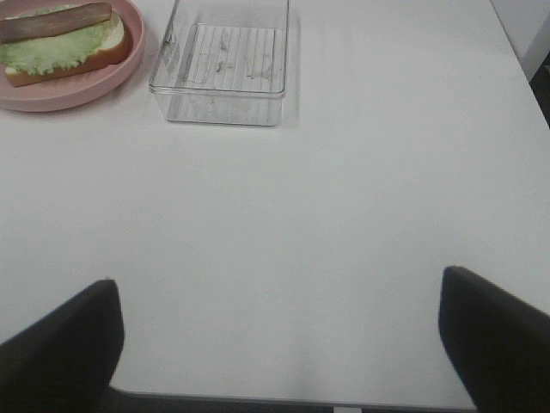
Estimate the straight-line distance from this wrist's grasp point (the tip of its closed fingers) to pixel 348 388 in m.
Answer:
0.219

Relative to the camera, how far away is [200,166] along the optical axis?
416mm

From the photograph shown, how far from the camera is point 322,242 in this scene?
1.215ft

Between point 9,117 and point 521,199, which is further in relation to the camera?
point 9,117

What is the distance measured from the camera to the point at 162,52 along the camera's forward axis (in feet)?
1.452

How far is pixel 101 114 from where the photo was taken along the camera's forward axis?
1.487 feet

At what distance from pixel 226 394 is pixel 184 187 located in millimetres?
184

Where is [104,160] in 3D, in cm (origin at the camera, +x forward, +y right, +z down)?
(41.7, -16.5, -3.0)

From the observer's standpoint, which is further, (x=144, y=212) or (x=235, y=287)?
(x=144, y=212)

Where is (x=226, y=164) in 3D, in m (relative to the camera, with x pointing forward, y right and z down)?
(0.418, -0.047, -0.026)

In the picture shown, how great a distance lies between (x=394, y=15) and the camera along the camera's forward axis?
568 millimetres

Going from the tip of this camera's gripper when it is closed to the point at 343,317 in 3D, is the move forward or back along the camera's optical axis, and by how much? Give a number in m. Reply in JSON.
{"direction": "forward", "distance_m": 0.213}

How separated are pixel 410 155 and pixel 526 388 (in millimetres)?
363

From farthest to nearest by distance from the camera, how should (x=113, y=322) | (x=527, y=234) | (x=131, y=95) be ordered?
(x=131, y=95) → (x=527, y=234) → (x=113, y=322)

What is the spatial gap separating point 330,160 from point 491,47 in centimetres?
27.7

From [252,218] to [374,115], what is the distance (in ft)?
0.597

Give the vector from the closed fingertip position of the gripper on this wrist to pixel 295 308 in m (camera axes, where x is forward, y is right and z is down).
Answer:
(0.216, 0.016, 0.060)

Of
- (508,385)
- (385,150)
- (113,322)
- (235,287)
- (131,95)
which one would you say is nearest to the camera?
(508,385)

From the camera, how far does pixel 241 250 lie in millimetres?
364

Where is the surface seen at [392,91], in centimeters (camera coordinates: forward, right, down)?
(48.3, 13.1, -11.2)

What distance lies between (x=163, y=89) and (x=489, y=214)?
0.322 metres

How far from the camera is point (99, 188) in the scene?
0.398 meters

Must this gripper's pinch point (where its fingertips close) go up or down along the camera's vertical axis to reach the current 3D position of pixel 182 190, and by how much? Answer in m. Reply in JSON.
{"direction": "up", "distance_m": 0.032}

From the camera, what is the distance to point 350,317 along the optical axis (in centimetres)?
33.3

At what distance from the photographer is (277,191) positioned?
401 mm

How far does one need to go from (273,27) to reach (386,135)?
0.219m

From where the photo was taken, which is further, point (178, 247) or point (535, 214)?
point (535, 214)
